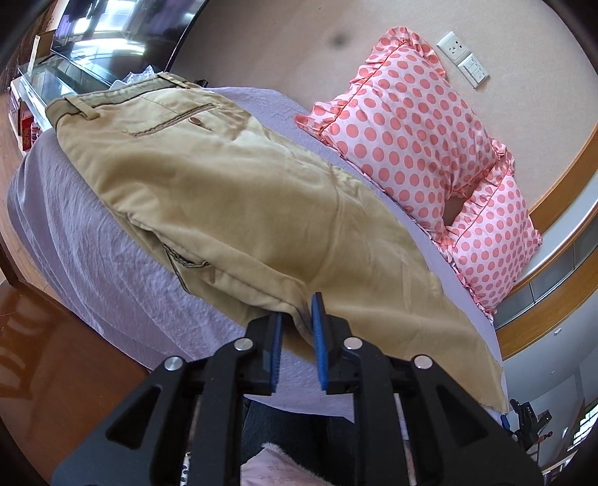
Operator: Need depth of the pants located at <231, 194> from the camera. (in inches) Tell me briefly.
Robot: 4.6 in.
